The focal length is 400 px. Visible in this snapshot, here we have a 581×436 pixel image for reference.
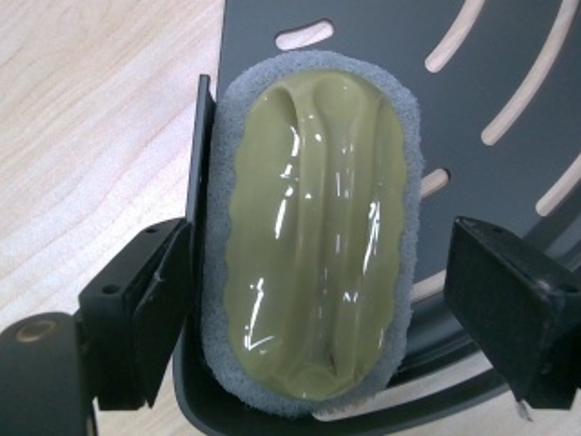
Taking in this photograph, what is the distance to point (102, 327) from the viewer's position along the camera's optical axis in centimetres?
6.6

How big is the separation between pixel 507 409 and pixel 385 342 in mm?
86

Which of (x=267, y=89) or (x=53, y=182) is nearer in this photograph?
(x=267, y=89)

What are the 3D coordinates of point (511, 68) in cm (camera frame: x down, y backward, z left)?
(-6.6, -17.4, -9.7)

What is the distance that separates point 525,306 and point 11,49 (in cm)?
19.9

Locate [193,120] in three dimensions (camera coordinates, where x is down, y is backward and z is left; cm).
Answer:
(-4.1, -16.5, 4.1)

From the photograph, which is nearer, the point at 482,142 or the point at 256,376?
the point at 256,376

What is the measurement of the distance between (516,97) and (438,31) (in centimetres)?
4.5

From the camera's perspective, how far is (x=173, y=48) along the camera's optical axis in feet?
0.533

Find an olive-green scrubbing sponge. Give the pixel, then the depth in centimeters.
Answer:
(318, 226), 12.6 centimeters

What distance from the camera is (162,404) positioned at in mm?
169

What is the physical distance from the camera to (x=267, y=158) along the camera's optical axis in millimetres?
133

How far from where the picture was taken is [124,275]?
2.82 inches

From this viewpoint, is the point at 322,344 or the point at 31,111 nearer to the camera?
the point at 322,344

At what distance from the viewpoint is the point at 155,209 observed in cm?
16.5

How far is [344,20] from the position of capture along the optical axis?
16.8 centimetres

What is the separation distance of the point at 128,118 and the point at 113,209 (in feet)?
0.126

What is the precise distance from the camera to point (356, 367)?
136mm
